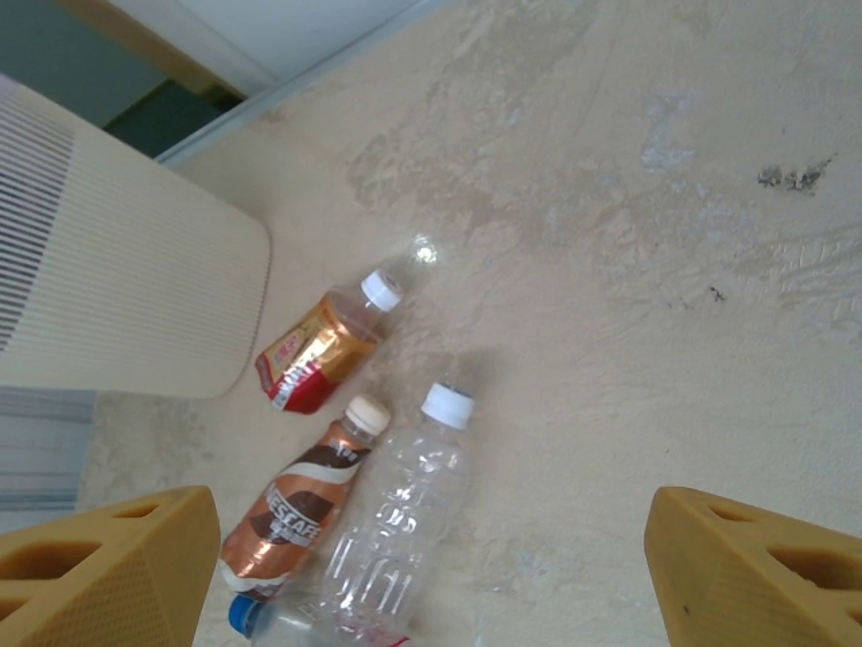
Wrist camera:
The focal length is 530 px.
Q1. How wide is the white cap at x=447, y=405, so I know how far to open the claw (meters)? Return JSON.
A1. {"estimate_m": 0.030}

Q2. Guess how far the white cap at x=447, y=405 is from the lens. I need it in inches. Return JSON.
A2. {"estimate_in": 13.0}

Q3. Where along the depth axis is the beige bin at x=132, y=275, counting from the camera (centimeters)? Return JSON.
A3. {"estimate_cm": 42.4}

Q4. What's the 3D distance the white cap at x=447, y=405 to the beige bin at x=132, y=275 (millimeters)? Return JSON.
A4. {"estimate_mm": 281}

